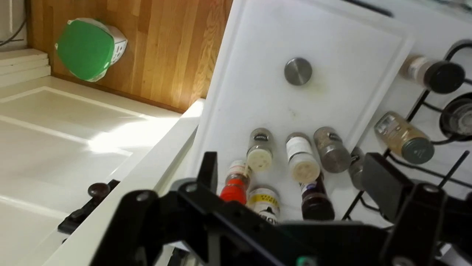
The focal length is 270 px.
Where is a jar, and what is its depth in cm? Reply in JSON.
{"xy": [408, 143], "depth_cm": 42.1}
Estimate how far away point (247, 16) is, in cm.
44.3
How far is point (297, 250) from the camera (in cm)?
7.3
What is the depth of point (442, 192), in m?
0.11
